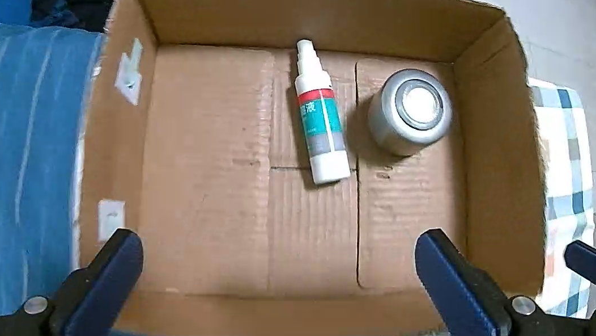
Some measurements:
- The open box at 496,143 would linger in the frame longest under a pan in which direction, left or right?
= right
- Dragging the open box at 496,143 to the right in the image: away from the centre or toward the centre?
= away from the centre
